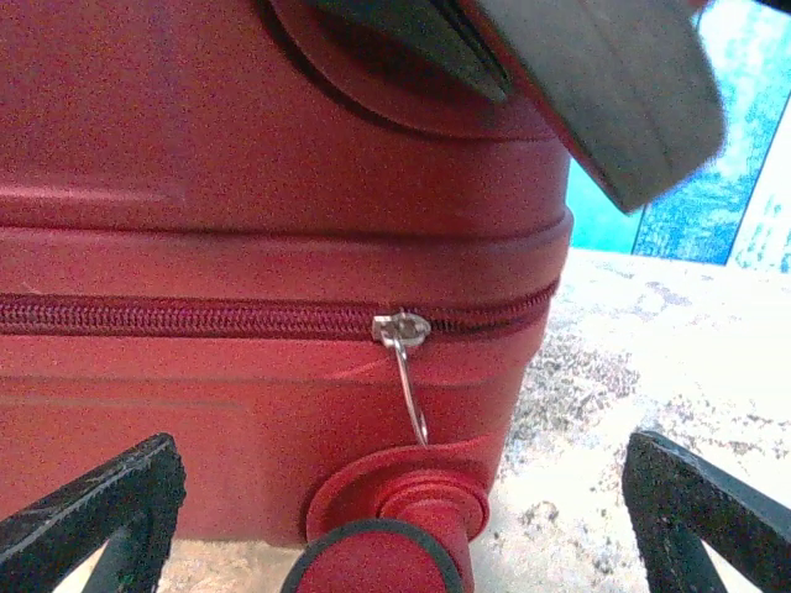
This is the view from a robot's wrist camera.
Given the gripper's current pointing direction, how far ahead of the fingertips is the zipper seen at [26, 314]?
Roughly 3.9 centimetres ahead of the tips.
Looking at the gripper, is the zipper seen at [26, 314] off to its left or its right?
Going by the photo, left.
